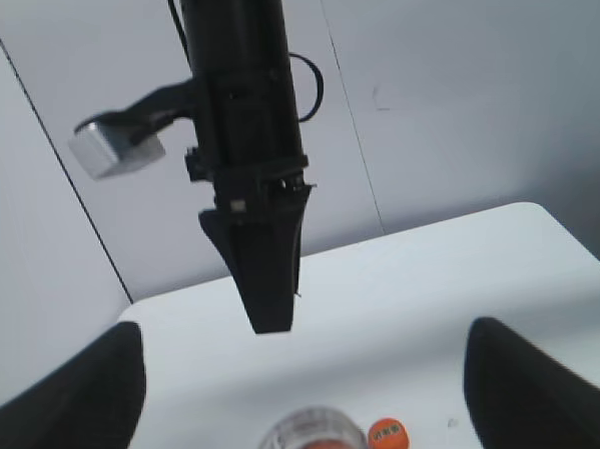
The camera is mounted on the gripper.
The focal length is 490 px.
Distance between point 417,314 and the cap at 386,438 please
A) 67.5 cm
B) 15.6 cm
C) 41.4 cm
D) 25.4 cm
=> B)
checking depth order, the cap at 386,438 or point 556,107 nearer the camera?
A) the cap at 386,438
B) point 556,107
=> A)
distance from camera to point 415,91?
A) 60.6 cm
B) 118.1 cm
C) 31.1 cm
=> A)
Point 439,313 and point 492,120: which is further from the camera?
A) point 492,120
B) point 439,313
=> A)
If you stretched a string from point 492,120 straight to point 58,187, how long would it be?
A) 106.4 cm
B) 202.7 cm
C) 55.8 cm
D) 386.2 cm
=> C)
